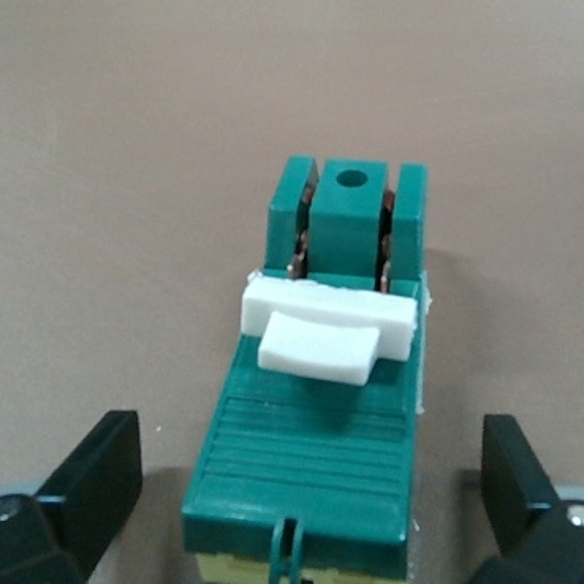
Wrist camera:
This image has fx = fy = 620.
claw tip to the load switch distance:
4.4 cm.
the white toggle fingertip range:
5.3 cm.
